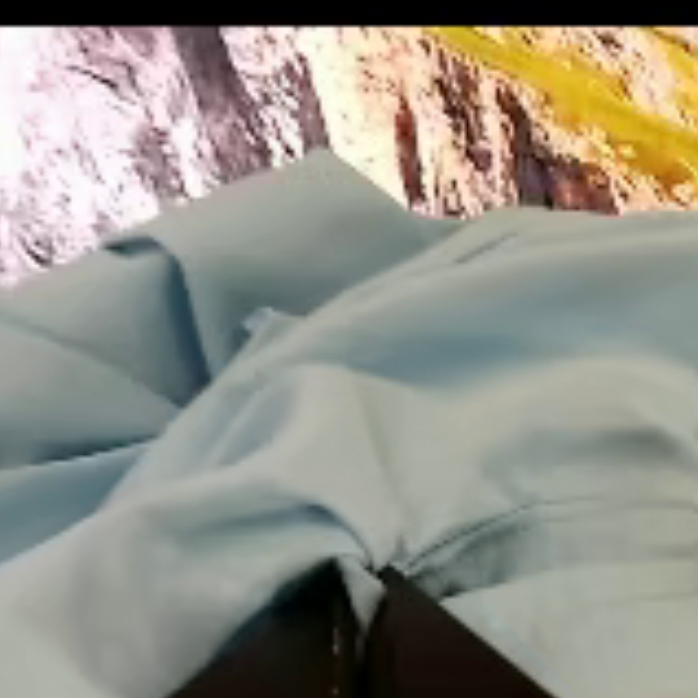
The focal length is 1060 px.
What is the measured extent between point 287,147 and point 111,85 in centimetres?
6.6

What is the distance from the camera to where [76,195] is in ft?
1.138

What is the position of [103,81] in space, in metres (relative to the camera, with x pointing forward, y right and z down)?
(0.352, -0.082, -0.089)

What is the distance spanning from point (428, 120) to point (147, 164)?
0.117 meters

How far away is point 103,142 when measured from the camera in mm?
352

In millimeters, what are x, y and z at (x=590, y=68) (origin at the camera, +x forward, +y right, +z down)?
(453, 101, -118)

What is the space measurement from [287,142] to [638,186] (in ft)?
0.551

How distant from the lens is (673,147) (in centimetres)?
47.3

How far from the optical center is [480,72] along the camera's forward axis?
1.401 ft

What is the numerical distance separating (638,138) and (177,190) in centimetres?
21.3

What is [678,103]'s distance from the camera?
474 mm

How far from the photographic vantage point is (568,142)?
1.467 feet

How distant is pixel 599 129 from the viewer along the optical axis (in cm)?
45.5

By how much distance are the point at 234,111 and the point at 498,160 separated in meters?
0.115

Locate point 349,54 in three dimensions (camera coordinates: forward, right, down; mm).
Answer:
(398, 0, -109)

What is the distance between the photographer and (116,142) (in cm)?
35.4

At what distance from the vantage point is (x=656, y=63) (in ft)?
1.538

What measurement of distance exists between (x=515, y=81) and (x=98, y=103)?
0.174 m
